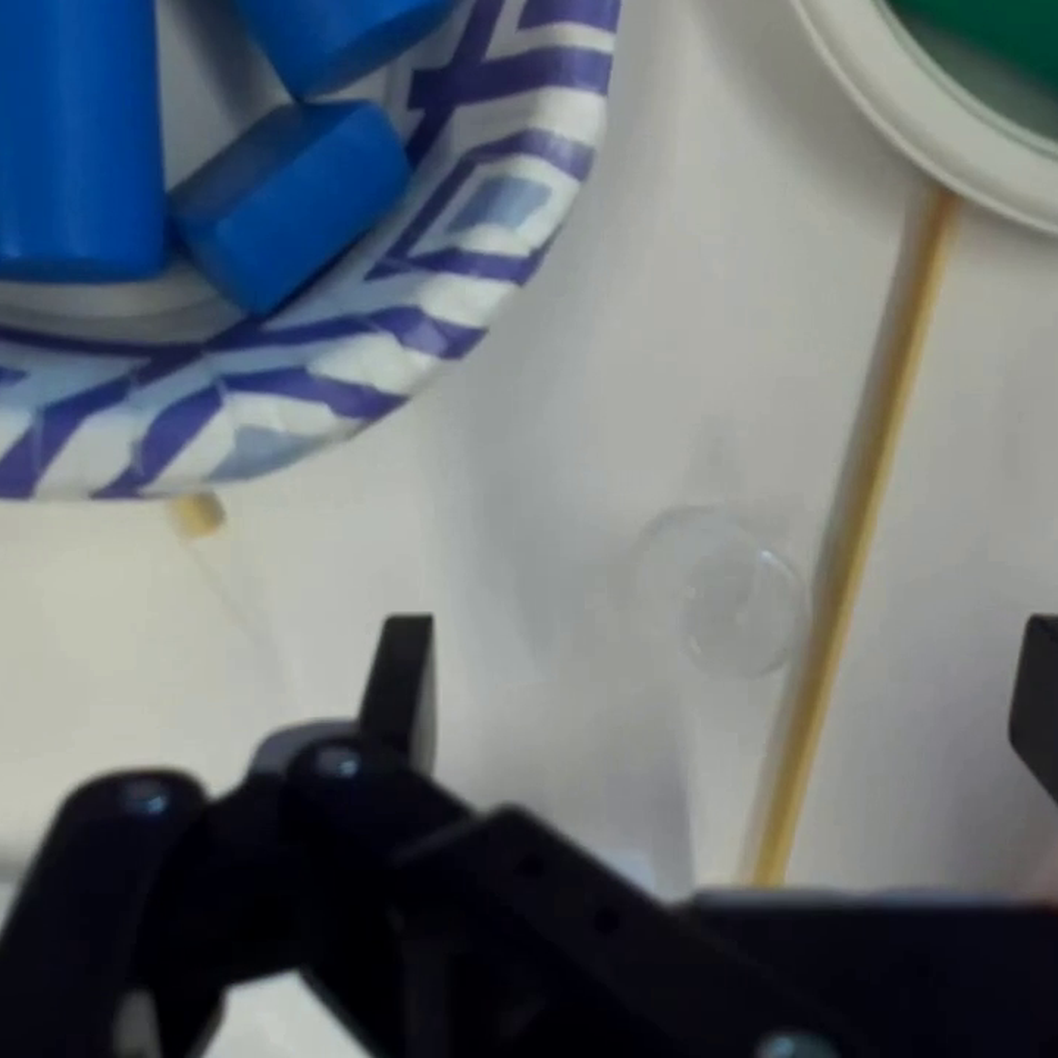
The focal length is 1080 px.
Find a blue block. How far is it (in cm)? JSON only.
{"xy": [281, 203], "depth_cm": 15.0}
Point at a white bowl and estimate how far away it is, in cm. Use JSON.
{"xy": [1024, 156], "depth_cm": 18.0}
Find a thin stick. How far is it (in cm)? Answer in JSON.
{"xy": [875, 445], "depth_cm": 20.5}
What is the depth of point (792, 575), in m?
0.21
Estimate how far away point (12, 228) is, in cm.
13.7
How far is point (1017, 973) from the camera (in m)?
0.09
